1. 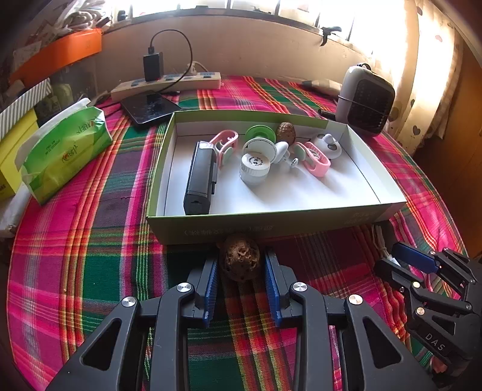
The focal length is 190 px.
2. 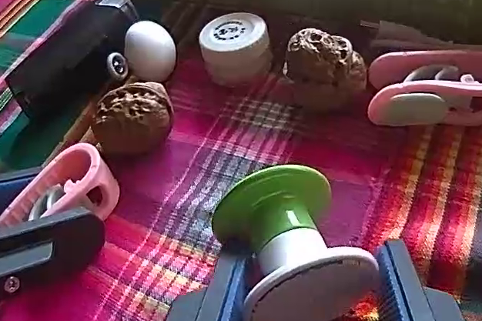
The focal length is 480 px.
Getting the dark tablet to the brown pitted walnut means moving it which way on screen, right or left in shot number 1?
right
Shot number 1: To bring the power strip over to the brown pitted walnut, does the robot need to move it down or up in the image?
down
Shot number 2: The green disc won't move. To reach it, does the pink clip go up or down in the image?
down
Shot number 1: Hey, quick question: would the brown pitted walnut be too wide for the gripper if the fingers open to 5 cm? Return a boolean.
false
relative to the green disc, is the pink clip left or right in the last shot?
right
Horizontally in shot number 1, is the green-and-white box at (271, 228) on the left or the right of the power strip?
right
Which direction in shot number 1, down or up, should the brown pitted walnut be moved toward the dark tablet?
up
